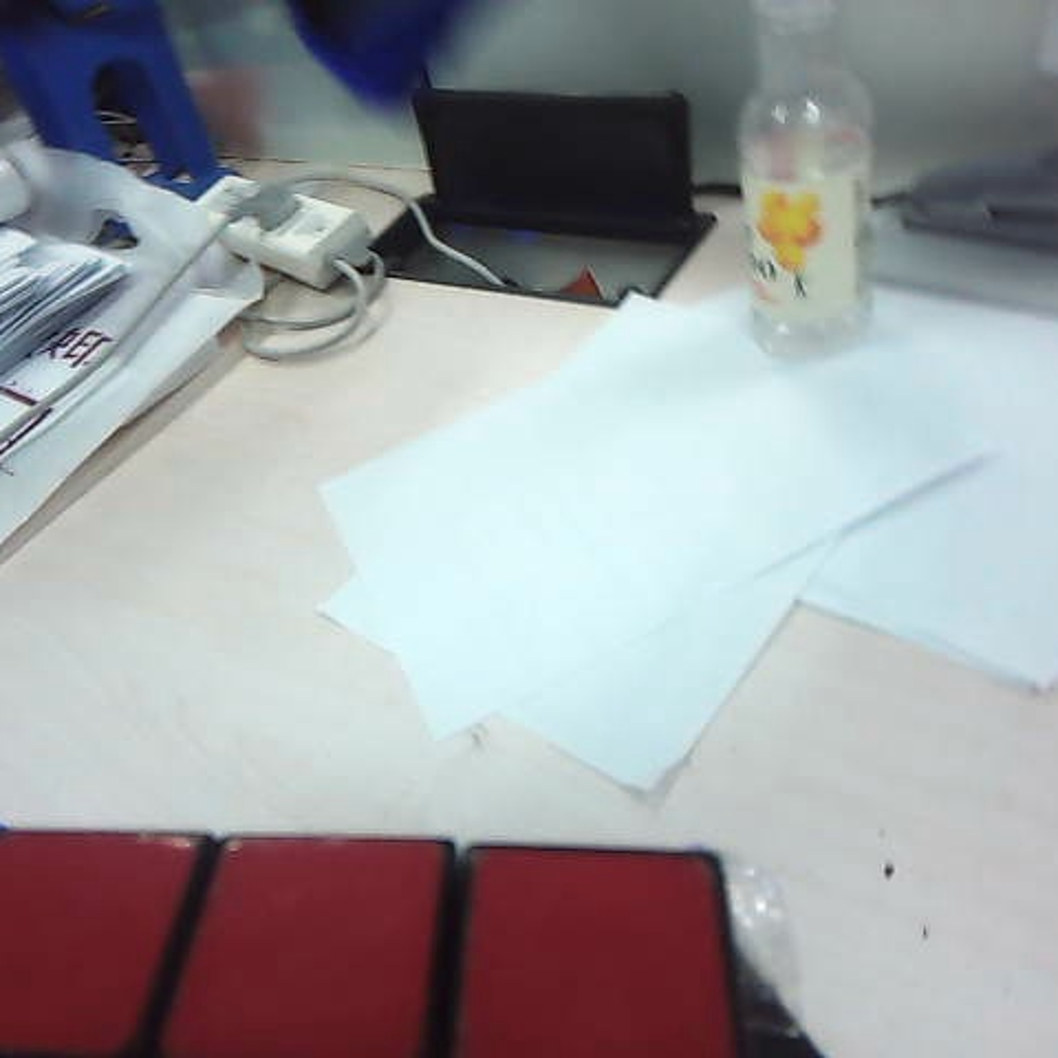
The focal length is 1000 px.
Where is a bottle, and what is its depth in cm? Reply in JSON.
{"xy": [803, 126], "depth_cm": 48.8}
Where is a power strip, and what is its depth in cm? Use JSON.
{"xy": [325, 232], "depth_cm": 73.8}
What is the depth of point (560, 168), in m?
0.74
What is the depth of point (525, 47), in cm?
73.5
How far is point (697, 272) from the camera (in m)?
0.66
